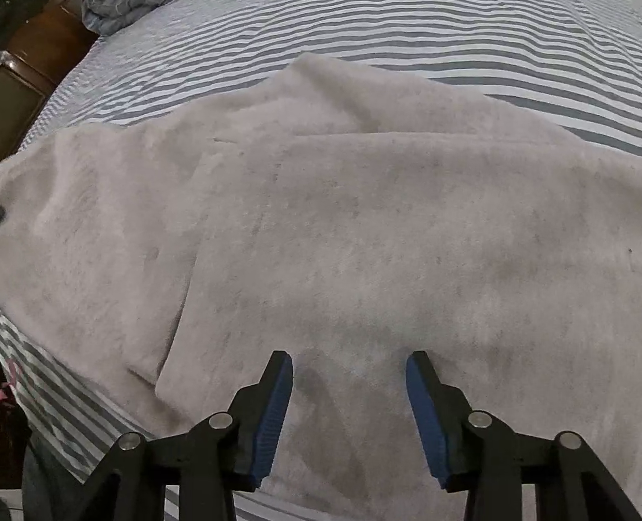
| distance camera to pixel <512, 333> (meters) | 0.103 |
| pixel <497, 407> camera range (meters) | 0.097 |
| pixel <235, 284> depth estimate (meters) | 0.151 |
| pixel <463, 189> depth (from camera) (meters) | 0.125 |
